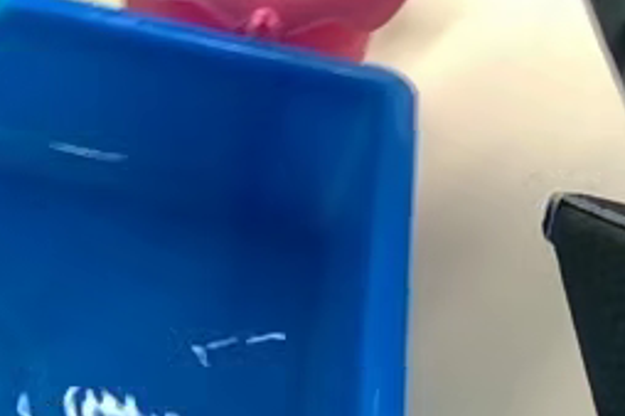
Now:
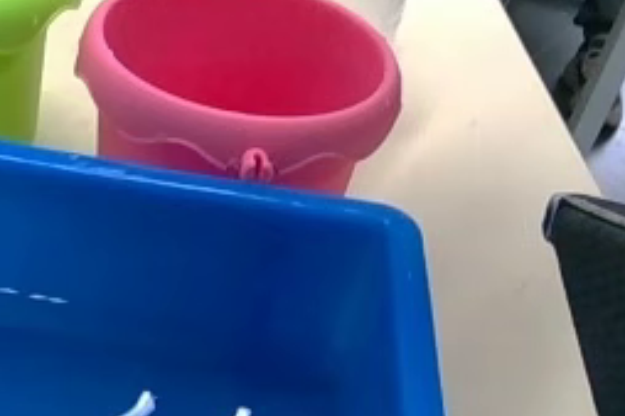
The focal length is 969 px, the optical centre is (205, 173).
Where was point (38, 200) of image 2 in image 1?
[55, 44]
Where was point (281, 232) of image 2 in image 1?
[283, 87]
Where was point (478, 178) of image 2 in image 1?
[504, 78]
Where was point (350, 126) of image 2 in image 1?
out of view
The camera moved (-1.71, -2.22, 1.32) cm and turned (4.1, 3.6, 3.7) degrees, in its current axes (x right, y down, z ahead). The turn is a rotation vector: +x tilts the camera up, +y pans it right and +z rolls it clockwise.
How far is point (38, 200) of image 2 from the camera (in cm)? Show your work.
Same point in image 1: (55, 44)
Lens distortion: small
With the camera's turn undone = (55, 44) rotated by (-4.1, -3.6, -3.7) degrees = (-13, 125)
Disparity in y = 125 - 200 = -75 px
Pixels from centre = 125 - 173 = -48 px
Depth = (focal length * move down - pixels from centre * move ahead) / disparity = (969 * (-2.22) - (-48) * 1.32) / (-75) = (-2151.18 - (-63.36)) / (-75) = -2087.82 / (-75) = 27.8 cm
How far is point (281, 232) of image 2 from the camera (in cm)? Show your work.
Same point in image 1: (283, 87)
Lens distortion: small
With the camera's turn undone = (283, 87) rotated by (-4.1, -3.6, -3.7) degrees = (218, 154)
Disparity in y = 154 - 232 = -78 px
Pixels from centre = 154 - 173 = -19 px
Depth = (focal length * move down - pixels from centre * move ahead) / disparity = (969 * (-2.22) - (-19) * 1.32) / (-78) = (-2151.18 - (-25.08)) / (-78) = -2126.1 / (-78) = 27.3 cm
